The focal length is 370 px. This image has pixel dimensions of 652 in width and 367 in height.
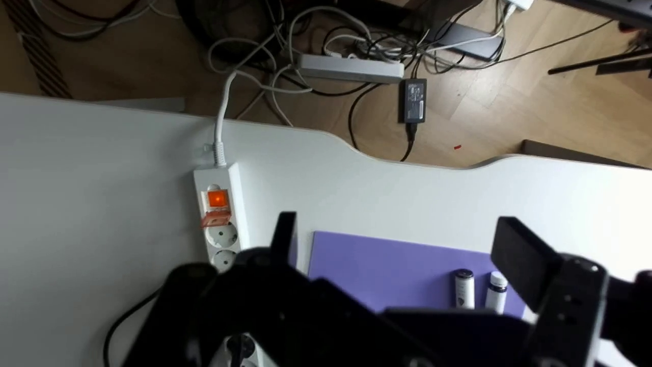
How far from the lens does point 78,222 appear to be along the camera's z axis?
508 mm

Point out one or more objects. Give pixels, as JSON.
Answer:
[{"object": "clear red switch cover", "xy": [216, 219]}]

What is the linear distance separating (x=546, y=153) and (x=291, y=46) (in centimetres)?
82.6

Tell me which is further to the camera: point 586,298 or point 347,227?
point 347,227

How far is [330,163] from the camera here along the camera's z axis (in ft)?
1.622

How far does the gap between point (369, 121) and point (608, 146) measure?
2.677 ft

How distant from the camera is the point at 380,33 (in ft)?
3.688

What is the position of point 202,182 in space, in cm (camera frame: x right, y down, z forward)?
(-15.1, -0.3, 45.4)

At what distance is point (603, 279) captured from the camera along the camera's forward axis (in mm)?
110

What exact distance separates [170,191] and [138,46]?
0.846 metres

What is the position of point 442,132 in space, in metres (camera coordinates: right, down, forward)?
(0.380, -0.175, 1.240)

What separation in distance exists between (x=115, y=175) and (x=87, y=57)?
867 millimetres

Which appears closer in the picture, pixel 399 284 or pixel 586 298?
pixel 586 298

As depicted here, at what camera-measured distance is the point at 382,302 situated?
1.786ft

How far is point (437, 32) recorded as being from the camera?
44.71 inches

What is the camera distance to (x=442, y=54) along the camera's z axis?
1.175 meters

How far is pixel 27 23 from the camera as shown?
3.521ft

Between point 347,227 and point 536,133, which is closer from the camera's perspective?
point 347,227
